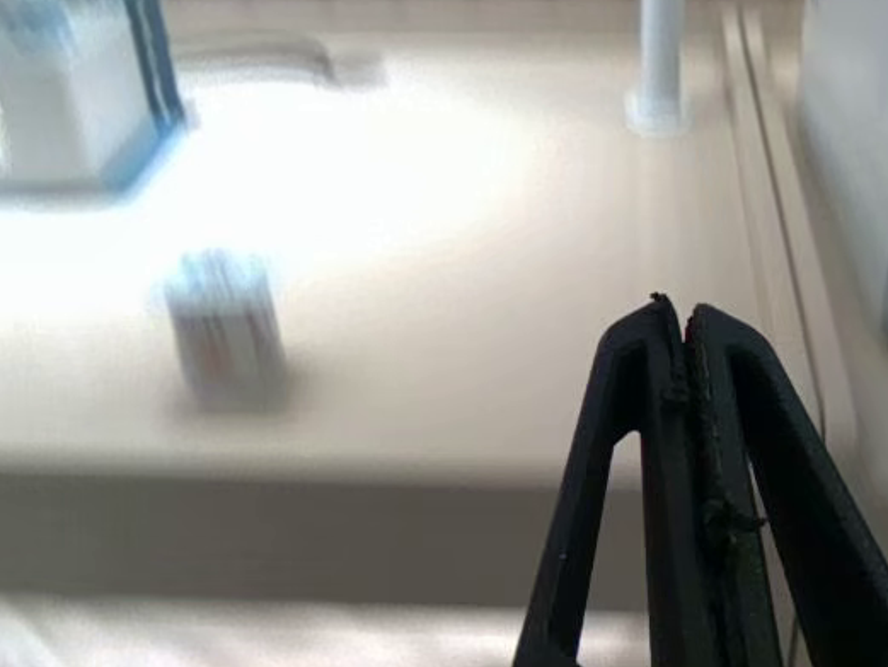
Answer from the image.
Given the location of the cup at (x=227, y=326), what camera-frame translation (left/right, up/down, forward/back) would bring the mini fridge at (x=858, y=41) to it?
a. 32.6 centimeters right, then 16.6 centimeters down, then 8.6 centimeters back
b. 32.6 centimeters left, then 16.6 centimeters up, then 8.6 centimeters back
c. 32.6 centimeters right, then 16.6 centimeters up, then 8.6 centimeters back
d. 32.6 centimeters left, then 16.6 centimeters down, then 8.6 centimeters back
Answer: d
Would you say the cup is narrower than 8 centimeters?
a. Yes
b. No
Answer: a
